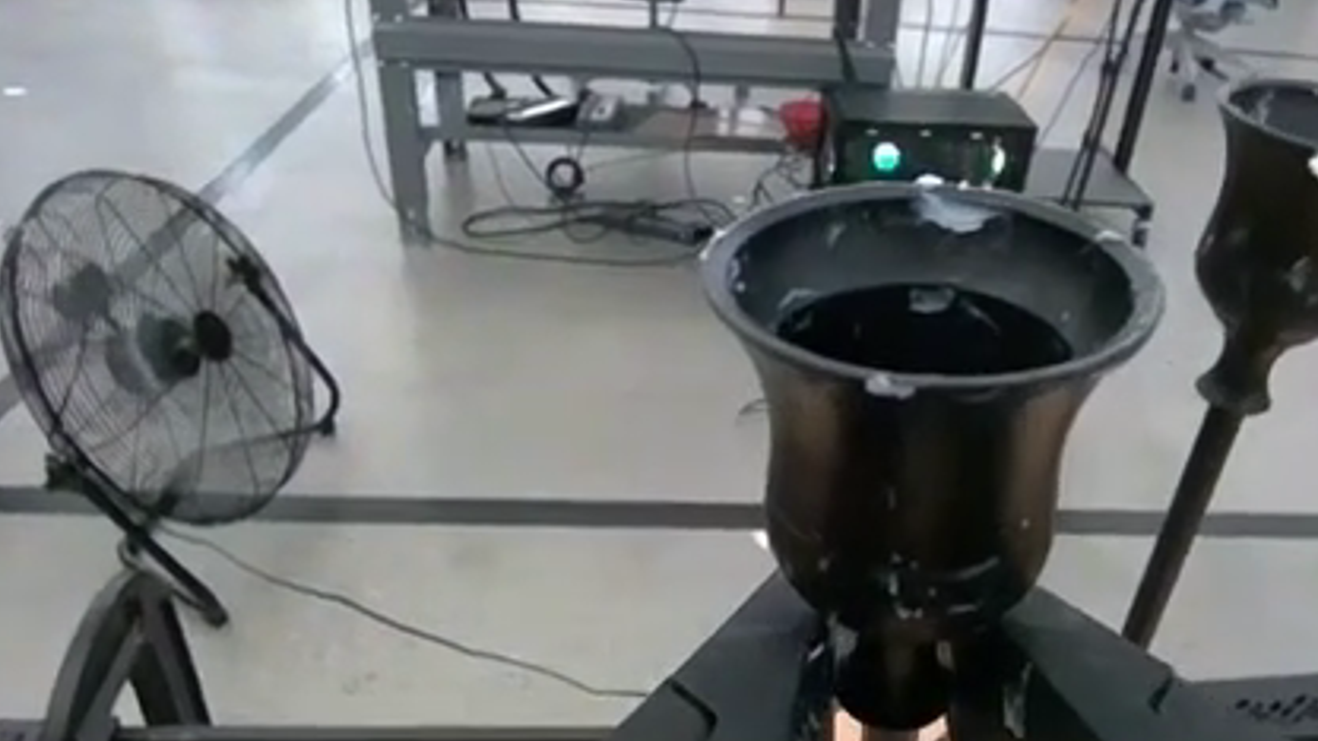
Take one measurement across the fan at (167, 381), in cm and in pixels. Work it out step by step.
Actual size ≈ 49.7 cm
Edges: (14, 228), (276, 490)
Size in the image = √((276 − 14)² + (490 − 228)²) = 371 px
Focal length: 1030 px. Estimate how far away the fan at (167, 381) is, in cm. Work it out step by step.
Distance = focal length × actual size ÷ size in the image = 1030 × 49.7 ÷ 371 = 138.0 cm
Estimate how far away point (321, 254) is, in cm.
254.3
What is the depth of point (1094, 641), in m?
0.081
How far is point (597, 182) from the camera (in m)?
2.982
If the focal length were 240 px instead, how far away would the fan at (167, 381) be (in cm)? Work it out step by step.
Distance = focal length × actual size ÷ size in the image = 240 × 49.7 ÷ 371 = 32.2 cm
